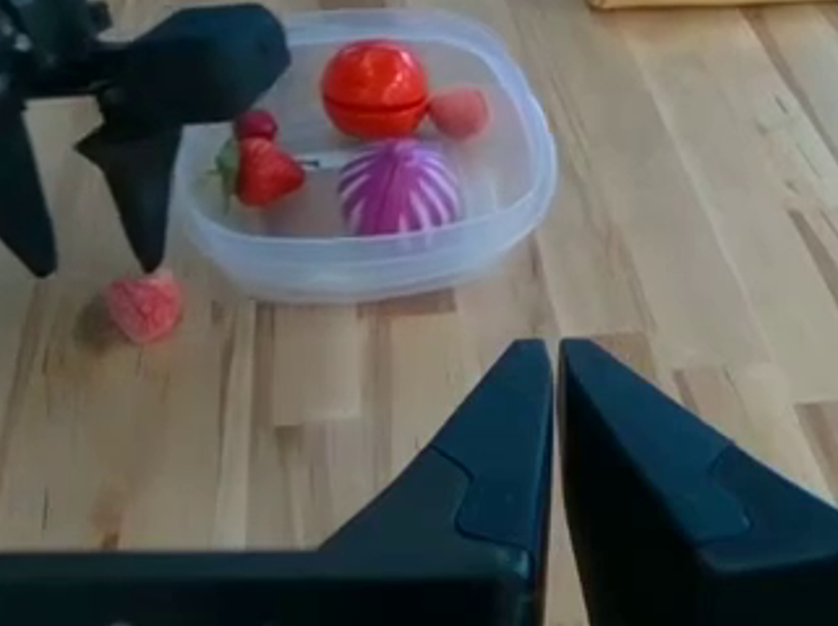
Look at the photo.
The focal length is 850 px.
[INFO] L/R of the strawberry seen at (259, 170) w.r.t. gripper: left
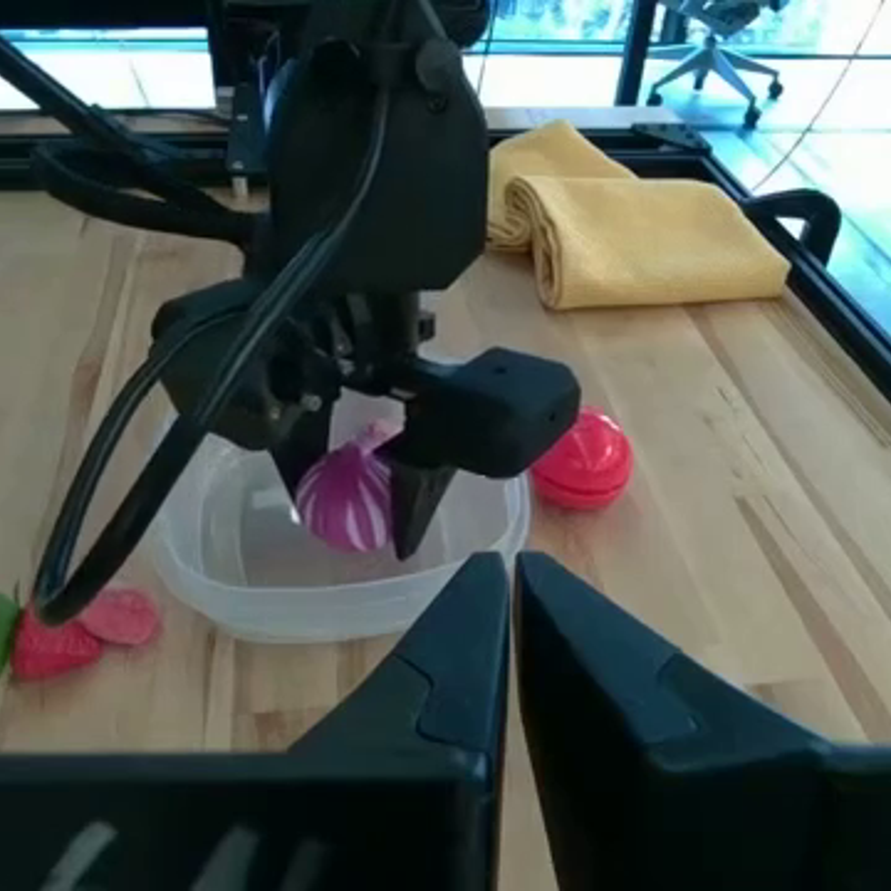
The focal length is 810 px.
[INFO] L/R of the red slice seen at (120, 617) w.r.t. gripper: left
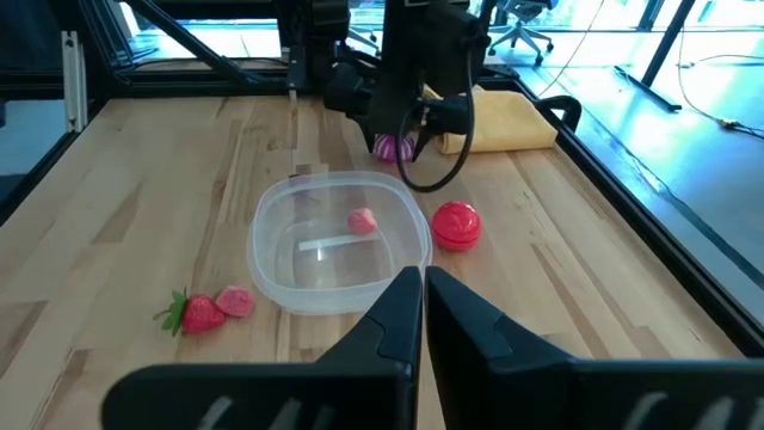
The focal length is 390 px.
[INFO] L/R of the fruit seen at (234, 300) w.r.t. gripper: left
